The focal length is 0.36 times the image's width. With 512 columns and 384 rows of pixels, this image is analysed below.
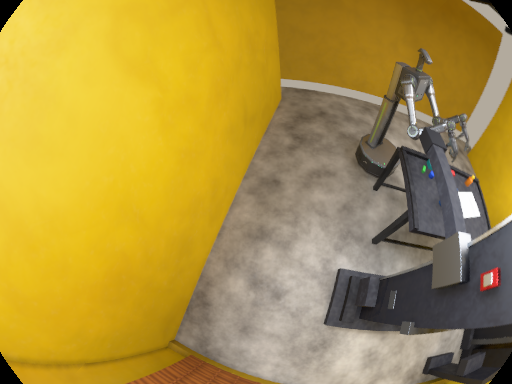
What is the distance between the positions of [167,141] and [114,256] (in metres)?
0.662

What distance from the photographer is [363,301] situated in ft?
3.306

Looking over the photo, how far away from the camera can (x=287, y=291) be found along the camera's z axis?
1.417 m

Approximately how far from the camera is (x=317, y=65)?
297.7cm

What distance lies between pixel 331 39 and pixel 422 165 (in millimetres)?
2956

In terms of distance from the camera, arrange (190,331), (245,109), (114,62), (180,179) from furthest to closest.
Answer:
(245,109)
(190,331)
(180,179)
(114,62)

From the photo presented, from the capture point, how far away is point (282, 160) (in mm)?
2209

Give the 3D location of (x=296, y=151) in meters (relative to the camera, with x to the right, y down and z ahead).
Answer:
(0.522, -0.522, 2.266)

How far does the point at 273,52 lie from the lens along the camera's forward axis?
2042 millimetres

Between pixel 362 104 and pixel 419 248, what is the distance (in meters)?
2.740

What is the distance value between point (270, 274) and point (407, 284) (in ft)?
3.714

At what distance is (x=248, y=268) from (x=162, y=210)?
3.198 feet

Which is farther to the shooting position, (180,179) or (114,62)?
(180,179)

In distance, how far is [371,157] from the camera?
1766 millimetres

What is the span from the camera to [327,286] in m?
1.387

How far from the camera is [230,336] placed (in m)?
1.236

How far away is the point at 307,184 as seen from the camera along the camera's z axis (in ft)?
6.501

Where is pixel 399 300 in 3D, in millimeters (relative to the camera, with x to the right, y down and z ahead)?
(839, 634, 692)

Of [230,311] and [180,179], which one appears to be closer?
[180,179]

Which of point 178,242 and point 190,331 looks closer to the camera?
point 178,242

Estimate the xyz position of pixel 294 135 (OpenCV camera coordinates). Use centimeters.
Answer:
(54.1, -79.4, 243.6)

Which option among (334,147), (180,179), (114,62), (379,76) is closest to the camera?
(114,62)

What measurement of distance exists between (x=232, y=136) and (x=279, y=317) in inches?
65.93
